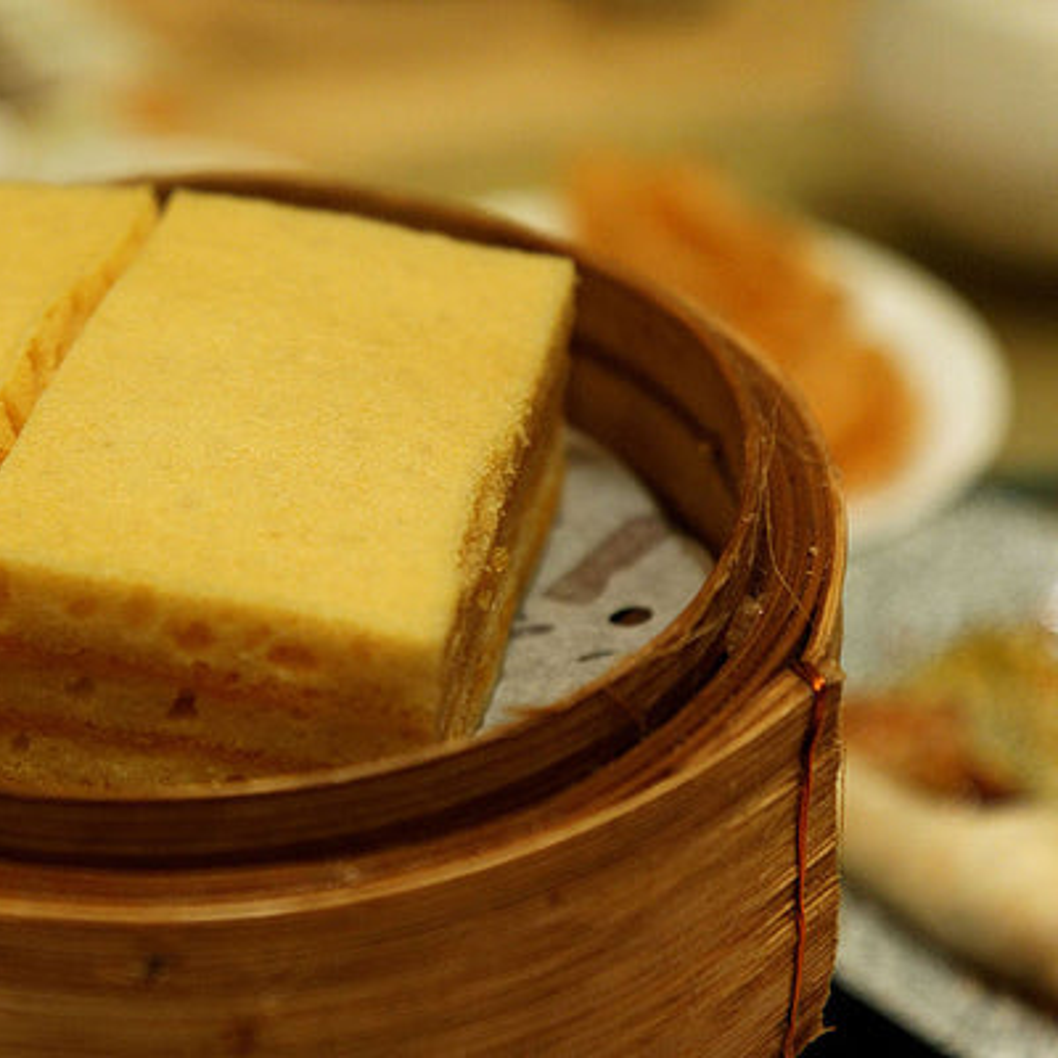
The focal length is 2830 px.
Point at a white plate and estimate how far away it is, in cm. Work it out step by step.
Location: (921, 361)
Opposite edges: (503, 191), (995, 445)
Size in the image = √((995 - 503)² + (445 - 191)²) = 554 px
True size ≈ 11.5 cm
Depth = focal length · true size / size in the image = 2830 · 11.5 / 554 = 58.7 cm
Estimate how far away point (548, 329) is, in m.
0.357
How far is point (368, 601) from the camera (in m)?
0.313
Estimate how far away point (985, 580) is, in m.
0.541
